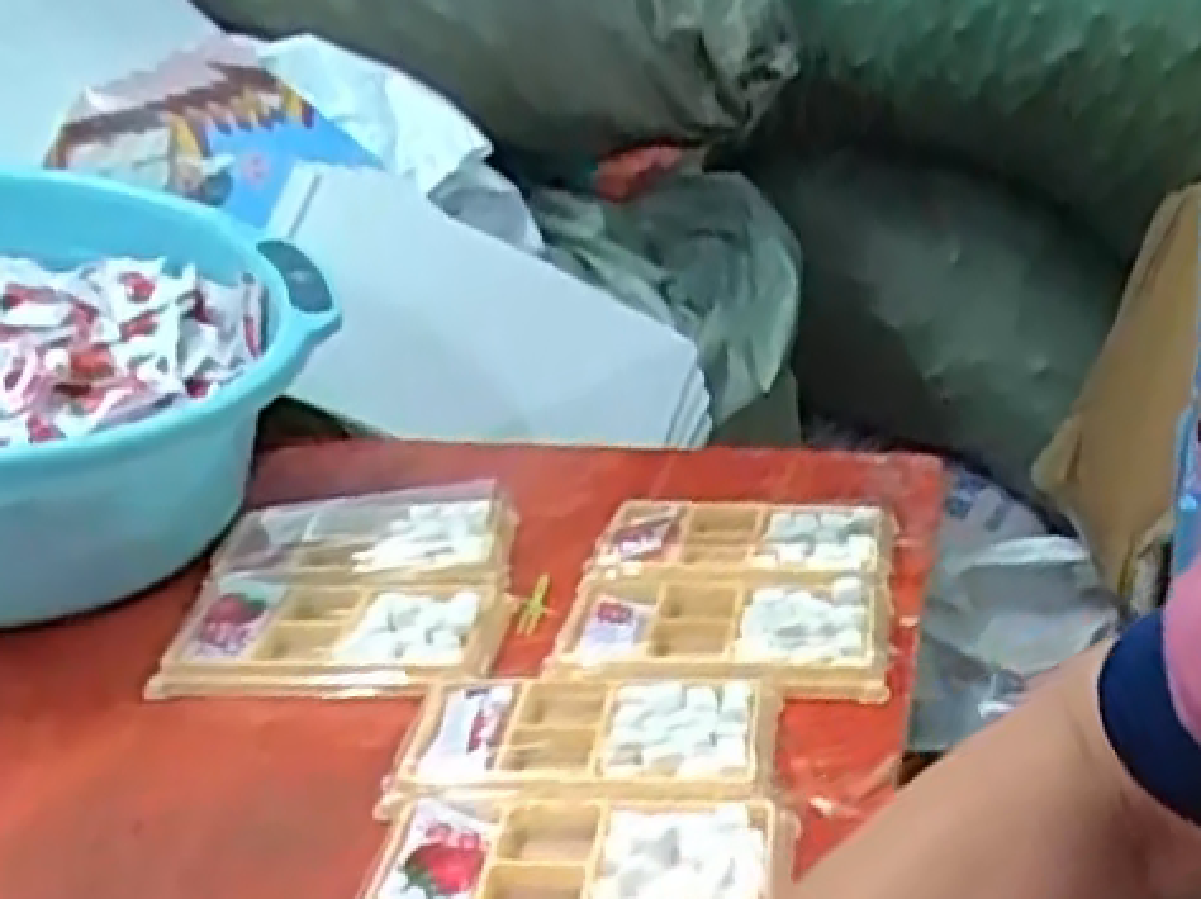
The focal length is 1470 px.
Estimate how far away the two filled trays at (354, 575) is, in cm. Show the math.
Endpoints: (162, 654), (511, 614)
Physical span ≈ 15.5 cm
Span in pixels = √((511 - 162)² + (654 - 614)²) = 351 px
Depth = focal length × physical span / span in pixels = 1470 × 15.5 / 351 = 64.9 cm
